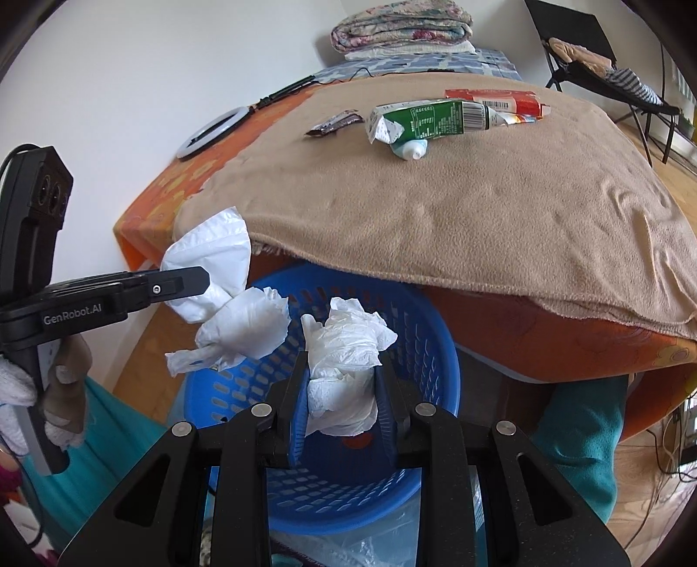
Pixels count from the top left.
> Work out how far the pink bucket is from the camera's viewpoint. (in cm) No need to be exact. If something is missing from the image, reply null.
null
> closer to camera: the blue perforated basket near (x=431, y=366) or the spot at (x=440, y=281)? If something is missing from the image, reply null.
The spot at (x=440, y=281).
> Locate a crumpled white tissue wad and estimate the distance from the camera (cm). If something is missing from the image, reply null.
(x=343, y=344), 12 centimeters
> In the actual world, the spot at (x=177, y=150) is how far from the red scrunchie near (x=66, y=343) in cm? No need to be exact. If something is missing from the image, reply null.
null
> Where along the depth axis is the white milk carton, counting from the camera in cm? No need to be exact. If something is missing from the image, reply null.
null
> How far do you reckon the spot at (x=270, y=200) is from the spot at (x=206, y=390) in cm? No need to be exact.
About 21 centimeters.
